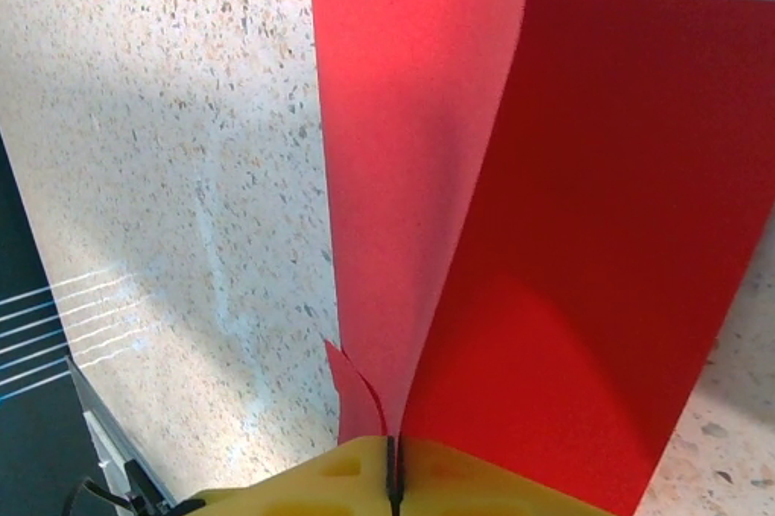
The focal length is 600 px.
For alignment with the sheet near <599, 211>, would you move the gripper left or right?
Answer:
Confirmed: right.
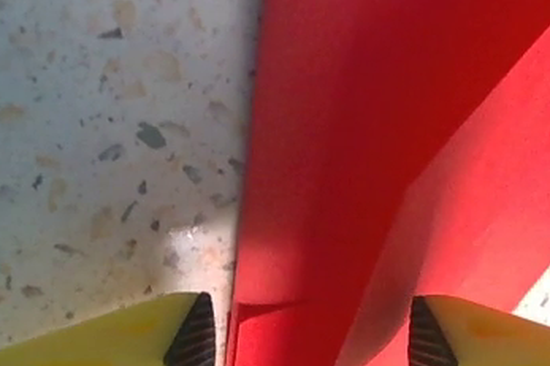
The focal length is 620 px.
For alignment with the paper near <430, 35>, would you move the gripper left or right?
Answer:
Confirmed: right.
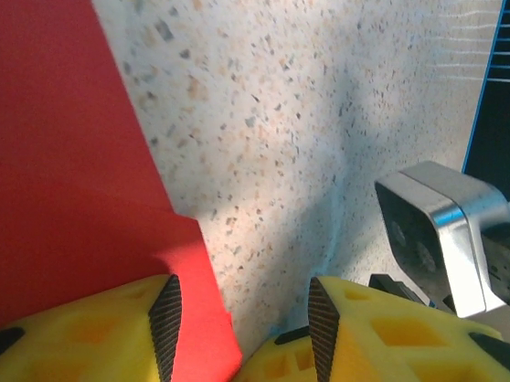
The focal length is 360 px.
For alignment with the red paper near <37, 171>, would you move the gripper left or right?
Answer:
Confirmed: left.
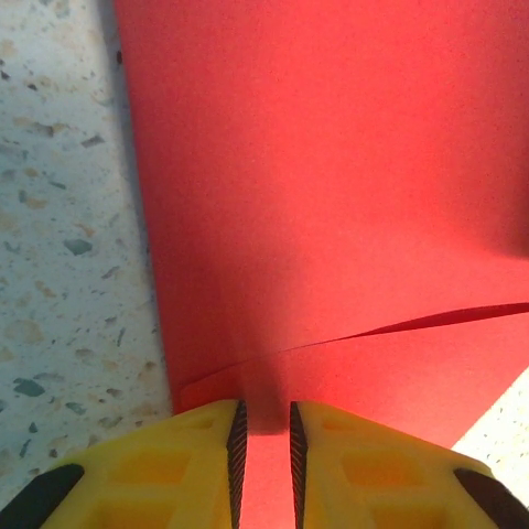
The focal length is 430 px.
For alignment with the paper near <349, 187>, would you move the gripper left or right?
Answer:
Confirmed: right.
